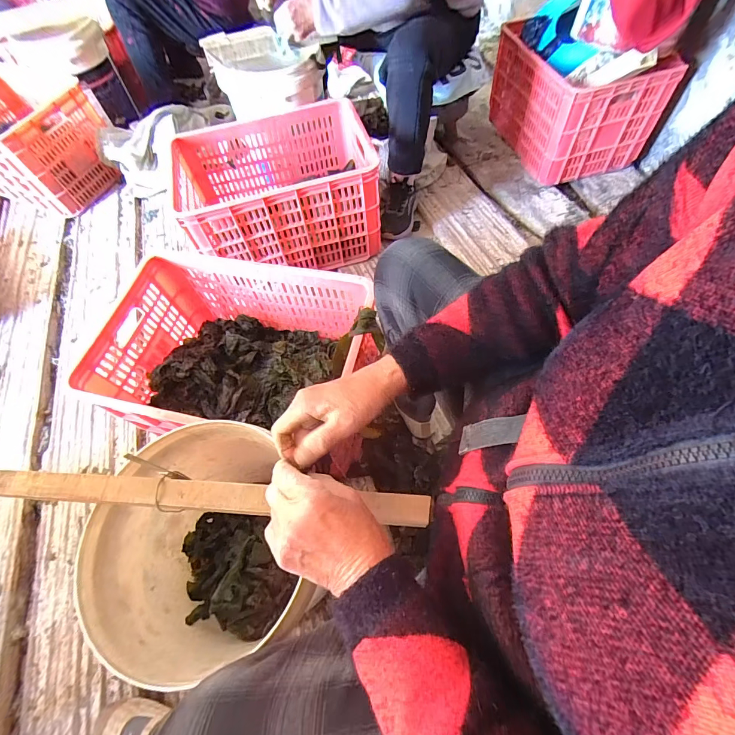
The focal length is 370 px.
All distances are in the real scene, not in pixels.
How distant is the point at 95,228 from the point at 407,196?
108.8 centimetres

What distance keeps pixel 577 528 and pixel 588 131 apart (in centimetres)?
136.4

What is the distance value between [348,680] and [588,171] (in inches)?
60.54

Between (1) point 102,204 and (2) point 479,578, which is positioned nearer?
(2) point 479,578

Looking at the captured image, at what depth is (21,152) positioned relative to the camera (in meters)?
1.113

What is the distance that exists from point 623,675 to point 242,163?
130.8 centimetres

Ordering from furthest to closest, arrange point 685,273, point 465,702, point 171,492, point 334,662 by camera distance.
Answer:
point 171,492 → point 334,662 → point 465,702 → point 685,273

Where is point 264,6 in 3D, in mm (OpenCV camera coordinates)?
(-269, -946, 961)

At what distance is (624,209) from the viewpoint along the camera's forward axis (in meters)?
0.275

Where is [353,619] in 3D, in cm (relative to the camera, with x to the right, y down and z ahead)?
(-1.0, 18.4, 26.9)

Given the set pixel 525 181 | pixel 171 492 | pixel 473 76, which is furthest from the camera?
pixel 525 181

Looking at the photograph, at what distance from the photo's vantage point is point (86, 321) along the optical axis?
3.610ft

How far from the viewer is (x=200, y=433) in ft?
1.804

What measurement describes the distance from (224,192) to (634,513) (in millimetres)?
1299

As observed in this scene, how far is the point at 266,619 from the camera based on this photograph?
0.581 m

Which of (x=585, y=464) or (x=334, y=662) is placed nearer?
(x=585, y=464)

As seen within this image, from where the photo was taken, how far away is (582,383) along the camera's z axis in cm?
22.2

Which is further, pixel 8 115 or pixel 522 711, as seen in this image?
pixel 8 115

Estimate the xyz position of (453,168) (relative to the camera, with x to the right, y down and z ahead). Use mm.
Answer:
(315, -724, 1336)

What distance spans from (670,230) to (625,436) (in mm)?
145

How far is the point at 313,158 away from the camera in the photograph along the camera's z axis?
1161 millimetres

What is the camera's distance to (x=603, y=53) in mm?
1034

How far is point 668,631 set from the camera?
137 mm
